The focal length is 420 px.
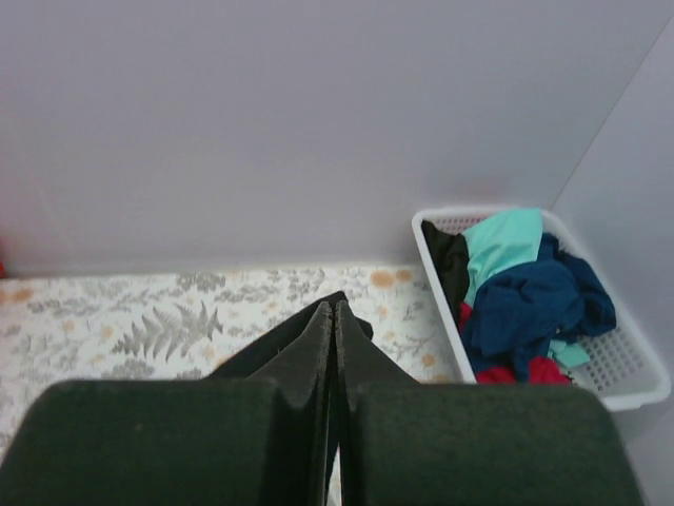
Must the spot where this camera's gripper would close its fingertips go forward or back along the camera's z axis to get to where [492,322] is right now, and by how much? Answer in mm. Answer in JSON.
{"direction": "forward", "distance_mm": 381}

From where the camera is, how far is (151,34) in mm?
455

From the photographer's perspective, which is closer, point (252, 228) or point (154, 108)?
point (154, 108)

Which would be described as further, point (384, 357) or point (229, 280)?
point (229, 280)

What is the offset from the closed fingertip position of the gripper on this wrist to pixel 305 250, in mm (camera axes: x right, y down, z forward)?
(-54, -32, 576)

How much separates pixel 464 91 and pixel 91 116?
481mm

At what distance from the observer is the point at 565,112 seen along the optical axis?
23.08 inches

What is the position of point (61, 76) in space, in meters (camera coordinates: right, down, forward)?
(-0.321, -0.211, 0.476)

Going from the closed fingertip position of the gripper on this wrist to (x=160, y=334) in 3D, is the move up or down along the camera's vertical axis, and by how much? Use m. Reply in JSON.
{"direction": "down", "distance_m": 0.094}

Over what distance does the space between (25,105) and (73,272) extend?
0.915 ft

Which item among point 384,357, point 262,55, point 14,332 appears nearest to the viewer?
point 384,357

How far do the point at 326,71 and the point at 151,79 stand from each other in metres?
0.211

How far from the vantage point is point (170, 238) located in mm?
671

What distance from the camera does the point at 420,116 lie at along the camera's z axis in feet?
1.854

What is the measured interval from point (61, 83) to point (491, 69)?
52.6cm

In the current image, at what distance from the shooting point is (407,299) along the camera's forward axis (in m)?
0.691

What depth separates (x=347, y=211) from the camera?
673 mm

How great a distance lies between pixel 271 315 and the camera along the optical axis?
25.47 inches

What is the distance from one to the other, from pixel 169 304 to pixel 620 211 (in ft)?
2.244

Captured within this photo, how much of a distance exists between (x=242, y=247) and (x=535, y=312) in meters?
0.457

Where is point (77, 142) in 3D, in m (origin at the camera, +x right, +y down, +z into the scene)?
(-0.340, -0.150, 0.536)

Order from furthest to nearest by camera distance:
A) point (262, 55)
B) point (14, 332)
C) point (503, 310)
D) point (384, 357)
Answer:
1. point (14, 332)
2. point (503, 310)
3. point (262, 55)
4. point (384, 357)

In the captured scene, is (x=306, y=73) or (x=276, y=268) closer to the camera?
(x=306, y=73)

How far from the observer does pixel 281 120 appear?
0.547 meters

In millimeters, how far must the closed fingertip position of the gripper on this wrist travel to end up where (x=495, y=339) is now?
434

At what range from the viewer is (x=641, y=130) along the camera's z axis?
546 mm

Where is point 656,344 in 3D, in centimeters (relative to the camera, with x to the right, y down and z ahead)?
(41.4, 11.2, 53.1)
